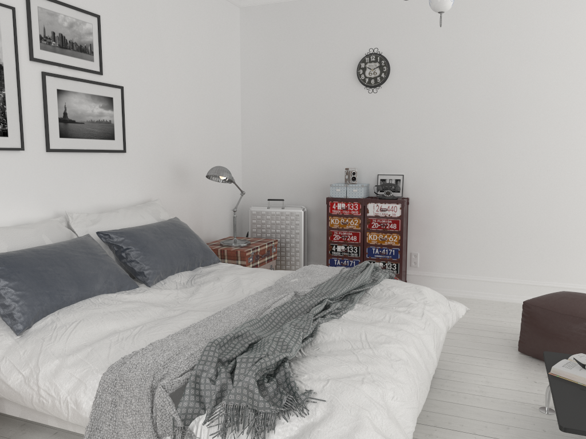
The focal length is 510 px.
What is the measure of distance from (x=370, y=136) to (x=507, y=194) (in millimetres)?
1372

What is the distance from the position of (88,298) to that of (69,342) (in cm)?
44

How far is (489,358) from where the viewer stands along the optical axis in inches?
133

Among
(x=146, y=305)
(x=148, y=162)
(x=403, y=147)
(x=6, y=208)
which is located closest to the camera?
(x=146, y=305)

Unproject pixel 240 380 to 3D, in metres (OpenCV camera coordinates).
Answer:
(-0.18, 0.54, 1.70)

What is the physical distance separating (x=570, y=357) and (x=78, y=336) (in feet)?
7.63

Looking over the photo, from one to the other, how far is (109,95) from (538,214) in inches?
146

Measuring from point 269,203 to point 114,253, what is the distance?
2208mm

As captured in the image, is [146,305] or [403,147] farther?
[403,147]

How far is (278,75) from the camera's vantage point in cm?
527

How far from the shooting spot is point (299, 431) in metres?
1.66

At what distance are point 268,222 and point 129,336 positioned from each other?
9.92 ft

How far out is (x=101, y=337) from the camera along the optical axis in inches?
89.9

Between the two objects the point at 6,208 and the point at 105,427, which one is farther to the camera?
the point at 6,208

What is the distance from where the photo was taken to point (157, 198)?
13.8 ft

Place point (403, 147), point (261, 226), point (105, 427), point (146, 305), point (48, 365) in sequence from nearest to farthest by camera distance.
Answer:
1. point (105, 427)
2. point (48, 365)
3. point (146, 305)
4. point (403, 147)
5. point (261, 226)

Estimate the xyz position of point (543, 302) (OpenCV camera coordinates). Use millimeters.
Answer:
(1641, 541, 3319)

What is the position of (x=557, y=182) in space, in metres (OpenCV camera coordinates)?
(2.31, -0.32, 4.42)

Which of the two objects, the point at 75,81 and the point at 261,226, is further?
the point at 261,226

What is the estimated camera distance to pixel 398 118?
16.0ft

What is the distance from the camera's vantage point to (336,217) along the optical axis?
4920 mm

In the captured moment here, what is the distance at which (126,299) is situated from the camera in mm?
2717

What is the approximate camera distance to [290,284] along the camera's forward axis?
302 centimetres
